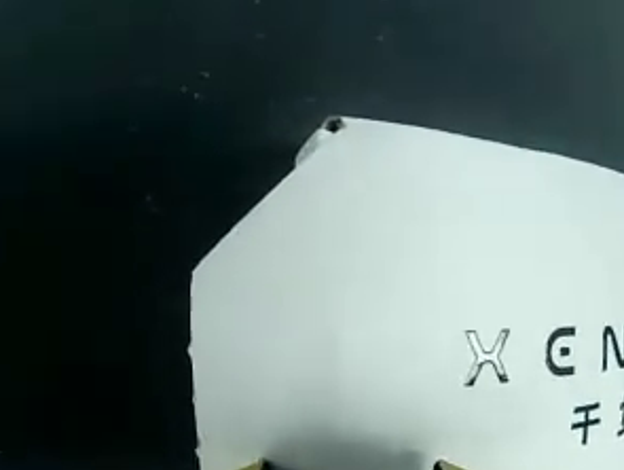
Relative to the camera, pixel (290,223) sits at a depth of 4.6 inches.
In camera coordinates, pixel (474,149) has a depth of 4.9 inches.
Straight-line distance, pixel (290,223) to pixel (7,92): 4.8 inches.
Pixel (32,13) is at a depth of 5.2 inches.
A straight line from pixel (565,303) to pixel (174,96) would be 5.8 inches long.
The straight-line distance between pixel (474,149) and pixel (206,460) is 4.7 inches.
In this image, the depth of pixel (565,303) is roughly 5.0 inches.
